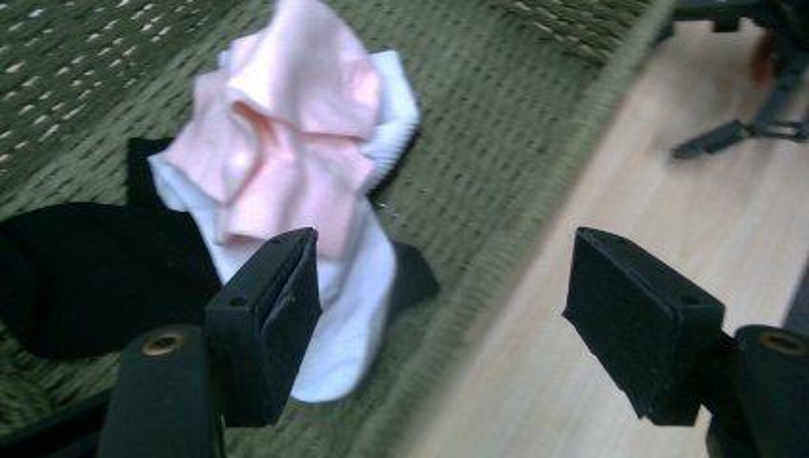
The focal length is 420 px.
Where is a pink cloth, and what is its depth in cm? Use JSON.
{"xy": [266, 147], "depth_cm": 18.8}
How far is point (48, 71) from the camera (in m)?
0.226
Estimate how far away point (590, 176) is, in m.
0.283
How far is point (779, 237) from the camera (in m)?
0.284
